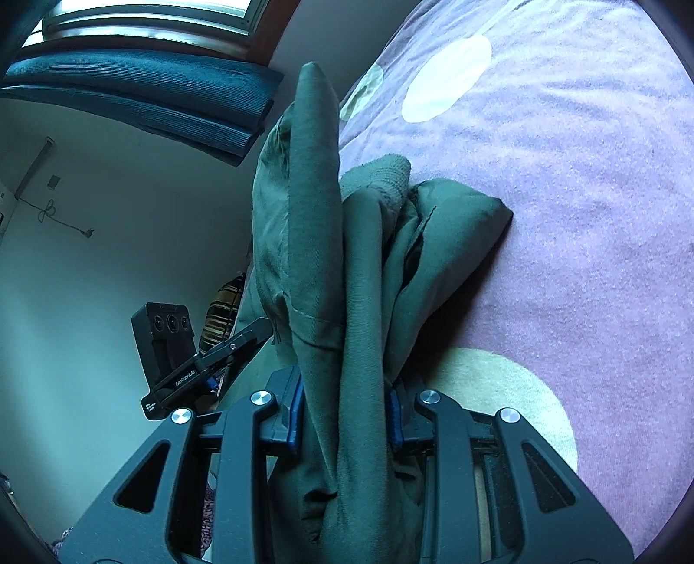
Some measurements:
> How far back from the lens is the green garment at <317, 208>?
8.3 centimeters.
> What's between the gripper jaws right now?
bunched dark green cloth
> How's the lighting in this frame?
It's fairly dim with a cool bluish cast, though the window at the top is bright.
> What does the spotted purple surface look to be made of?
soft fabric
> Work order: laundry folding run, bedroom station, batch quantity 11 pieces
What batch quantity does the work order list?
11 pieces
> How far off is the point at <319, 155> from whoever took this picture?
8.5 centimeters.
